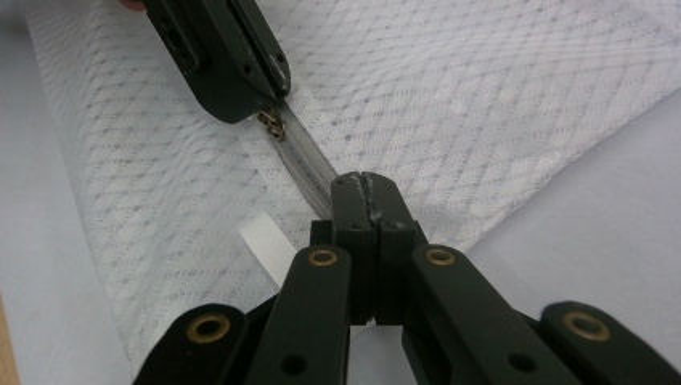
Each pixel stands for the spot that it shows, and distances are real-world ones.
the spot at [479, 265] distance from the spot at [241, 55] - 9.3 centimetres
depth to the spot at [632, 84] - 12.1 centimetres
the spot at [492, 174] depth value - 11.5 centimetres
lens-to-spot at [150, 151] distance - 12.9 centimetres
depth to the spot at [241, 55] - 9.9 centimetres
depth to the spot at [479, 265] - 10.5 centimetres
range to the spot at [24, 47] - 18.9 centimetres
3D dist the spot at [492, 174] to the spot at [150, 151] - 12.2 centimetres
